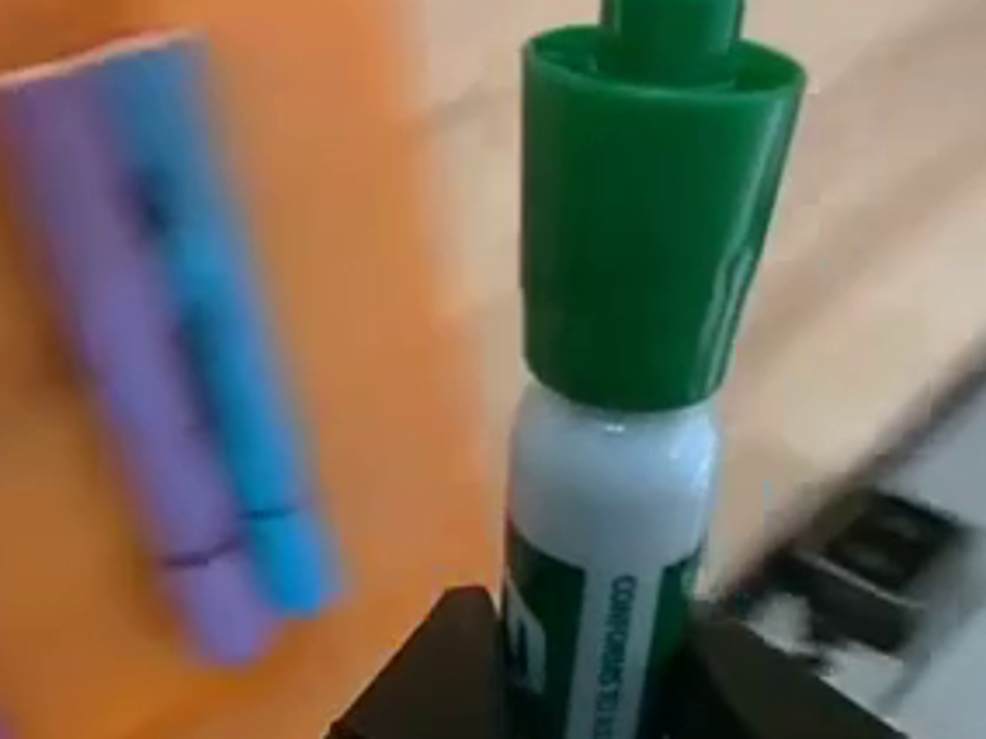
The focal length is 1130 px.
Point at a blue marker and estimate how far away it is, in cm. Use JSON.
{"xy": [151, 74], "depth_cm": 18.2}
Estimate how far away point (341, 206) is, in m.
0.235
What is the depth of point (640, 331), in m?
0.075
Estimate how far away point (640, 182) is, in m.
0.069
